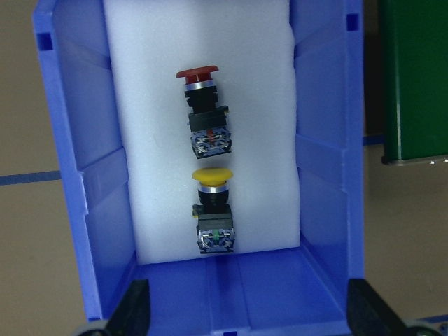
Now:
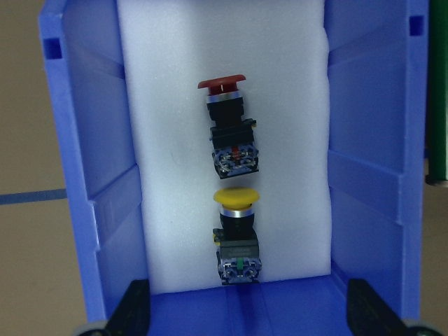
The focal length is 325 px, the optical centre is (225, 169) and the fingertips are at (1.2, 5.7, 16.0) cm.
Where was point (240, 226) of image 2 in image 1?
[215, 201]
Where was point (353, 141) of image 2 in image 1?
[313, 124]
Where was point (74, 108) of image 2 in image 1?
[64, 92]
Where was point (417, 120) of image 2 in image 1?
[356, 103]
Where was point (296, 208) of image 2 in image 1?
[267, 186]
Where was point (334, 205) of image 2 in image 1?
[302, 183]
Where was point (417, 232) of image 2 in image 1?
[359, 199]
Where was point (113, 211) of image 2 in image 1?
[100, 182]
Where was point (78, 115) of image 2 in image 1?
[67, 99]
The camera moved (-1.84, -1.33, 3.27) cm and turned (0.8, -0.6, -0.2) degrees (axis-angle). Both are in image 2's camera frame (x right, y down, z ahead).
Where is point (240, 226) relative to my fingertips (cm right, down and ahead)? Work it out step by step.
In image 1: (215, 201)
Lens distortion: small
With the camera's turn undone = (215, 201) rotated by (-0.8, 0.6, 0.2) degrees = (218, 206)
Disparity in x = 218 - 240 = -22 px
Pixels from centre = 218 - 225 = -7 px
Depth = (focal length * move right - pixels from centre * move ahead) / disparity = (325 * (-1.84) - (-7) * 3.27) / (-22) = (-598 - (-22.89)) / (-22) = -575.11 / (-22) = 26.1 cm
Right of the camera = (x - centre x) * depth / focal length = (240 - 225) * 26.1 / 325 = 1.2 cm
Down from the camera = (y - centre y) * depth / focal length = (226 - 169) * 26.1 / 325 = 4.6 cm
From the fingertips = (right, down, depth) - fingertips = (1.2, 4.6, 26.1) - (1.2, 5.7, 16.0) = (0.0, -1.1, 10.1) cm
Would closing now pinch that exact spot? no
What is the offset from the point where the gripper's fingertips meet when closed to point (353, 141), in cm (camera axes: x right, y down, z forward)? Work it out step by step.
In image 1: (313, 124)
Lens distortion: small
With the camera's turn undone = (313, 124) rotated by (-0.8, 0.6, 0.2) degrees = (317, 129)
Disparity in x = 317 - 353 = -36 px
Pixels from centre = 317 - 225 = 92 px
Depth = (focal length * move right - pixels from centre * move ahead) / disparity = (325 * (-1.84) - 92 * 3.27) / (-36) = (-598 - 300.84) / (-36) = -898.84 / (-36) = 25.0 cm
Right of the camera = (x - centre x) * depth / focal length = (353 - 225) * 25.0 / 325 = 9.8 cm
Down from the camera = (y - centre y) * depth / focal length = (141 - 169) * 25.0 / 325 = -2.2 cm
From the fingertips = (right, down, depth) - fingertips = (9.8, -2.2, 25.0) - (1.2, 5.7, 16.0) = (8.6, -7.9, 9.0) cm
Would closing now pinch that exact spot? no
